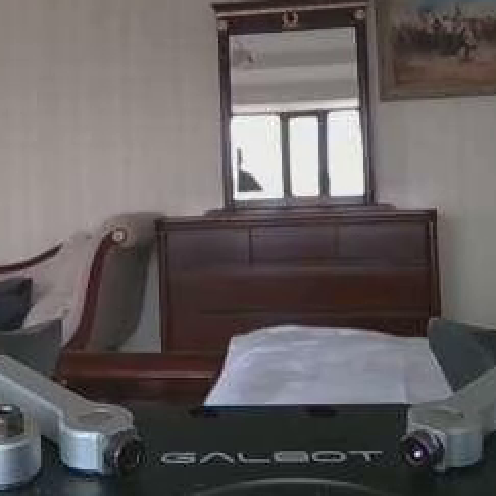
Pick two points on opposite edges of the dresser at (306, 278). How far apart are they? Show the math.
Physical span ~ 114.3 cm
Edges: (159, 285), (437, 273)
Span in the image = sqrt((437 - 159)**2 + (285 - 273)**2) = 278 px
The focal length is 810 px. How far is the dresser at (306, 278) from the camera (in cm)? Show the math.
Distance = focal length * physical span / span in the image = 810 * 114.3 / 278 = 333.0 cm
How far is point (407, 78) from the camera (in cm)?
375.1
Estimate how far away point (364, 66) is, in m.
3.757
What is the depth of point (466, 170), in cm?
368.5
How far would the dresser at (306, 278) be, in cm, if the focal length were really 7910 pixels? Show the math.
Distance = focal length * physical span / span in the image = 7910 * 114.3 / 278 = 3252.2 cm
